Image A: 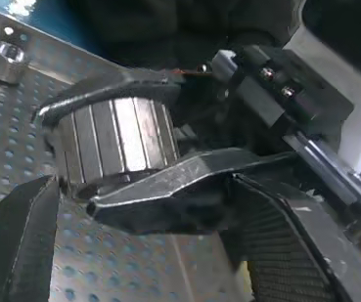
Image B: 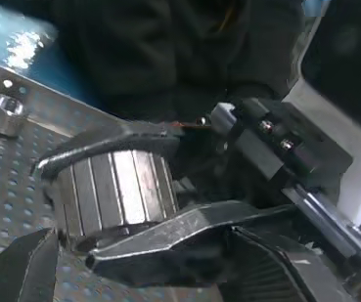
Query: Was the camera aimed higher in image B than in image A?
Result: yes
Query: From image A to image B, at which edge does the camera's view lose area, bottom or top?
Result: bottom
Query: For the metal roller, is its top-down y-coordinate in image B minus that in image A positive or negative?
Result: positive
